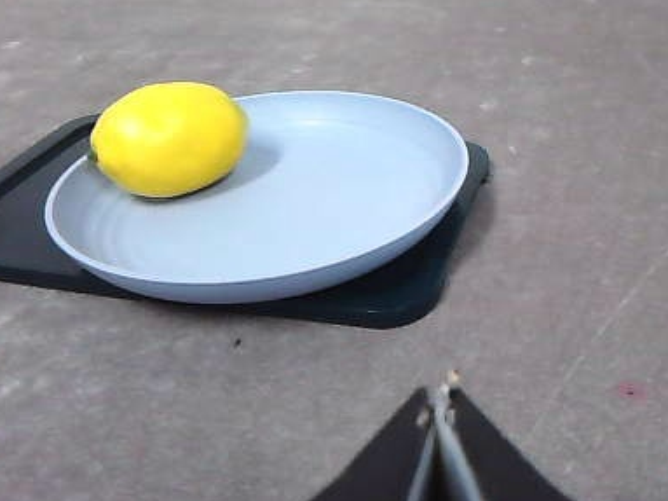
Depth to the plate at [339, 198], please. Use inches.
16.0 in.
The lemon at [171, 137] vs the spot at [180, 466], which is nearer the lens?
The spot at [180, 466].
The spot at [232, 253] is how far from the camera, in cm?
37.5 cm.
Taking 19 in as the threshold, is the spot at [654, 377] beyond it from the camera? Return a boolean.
False
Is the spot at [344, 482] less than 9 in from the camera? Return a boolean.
True
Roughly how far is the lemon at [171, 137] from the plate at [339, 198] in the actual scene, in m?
0.085 m.
